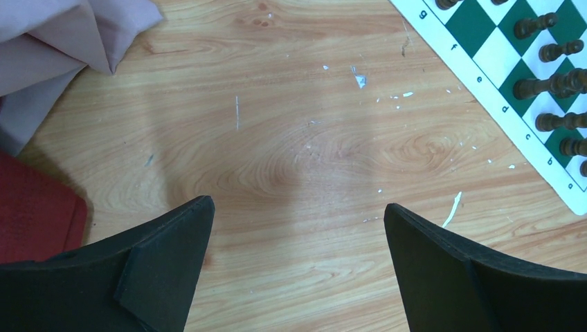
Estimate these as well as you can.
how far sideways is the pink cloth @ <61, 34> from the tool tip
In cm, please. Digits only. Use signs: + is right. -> -10.3
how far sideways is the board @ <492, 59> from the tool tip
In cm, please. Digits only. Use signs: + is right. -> +16.2
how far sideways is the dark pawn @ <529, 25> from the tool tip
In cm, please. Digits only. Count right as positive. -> +18.8
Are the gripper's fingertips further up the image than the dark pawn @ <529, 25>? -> no
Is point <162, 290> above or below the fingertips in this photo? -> below
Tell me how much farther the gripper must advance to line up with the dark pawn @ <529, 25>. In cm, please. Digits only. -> 16.9
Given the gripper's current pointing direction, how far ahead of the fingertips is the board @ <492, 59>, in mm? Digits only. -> 153
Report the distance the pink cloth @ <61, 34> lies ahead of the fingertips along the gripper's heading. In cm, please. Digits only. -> 4.4
